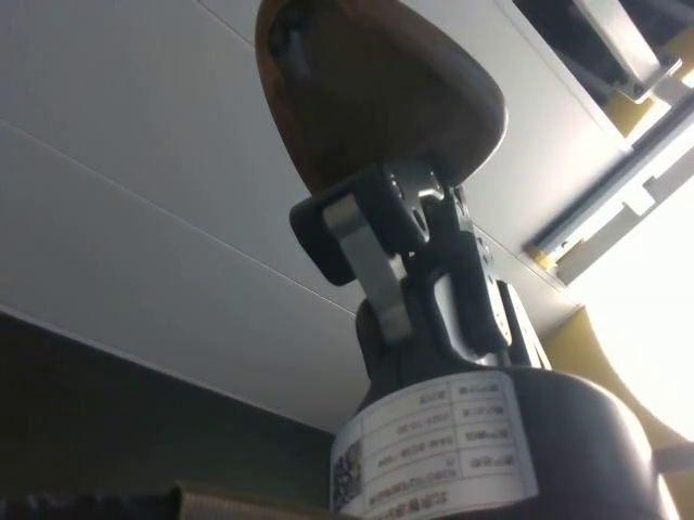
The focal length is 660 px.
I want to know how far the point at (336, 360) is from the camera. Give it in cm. 203
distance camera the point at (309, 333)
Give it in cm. 191
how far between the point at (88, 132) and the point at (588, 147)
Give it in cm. 123
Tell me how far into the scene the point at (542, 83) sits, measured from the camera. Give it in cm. 155
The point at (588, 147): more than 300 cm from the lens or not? nope
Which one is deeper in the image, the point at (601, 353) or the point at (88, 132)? point at (601, 353)
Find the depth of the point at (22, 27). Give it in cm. 115
